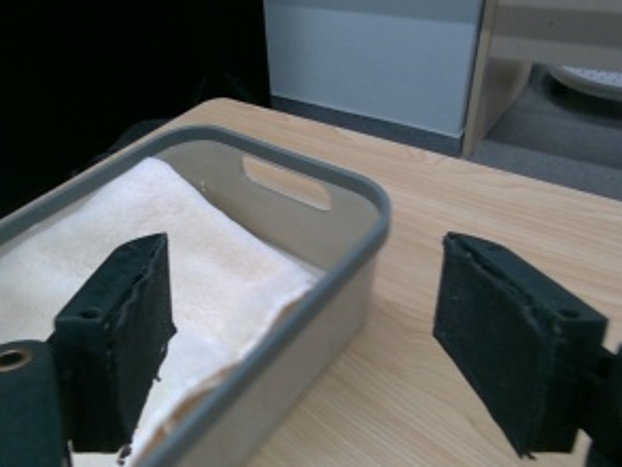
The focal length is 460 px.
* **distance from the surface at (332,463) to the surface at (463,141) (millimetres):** 1363
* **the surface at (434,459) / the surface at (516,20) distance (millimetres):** 1253
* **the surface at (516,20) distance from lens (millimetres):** 1210
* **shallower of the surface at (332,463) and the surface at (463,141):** surface at (332,463)
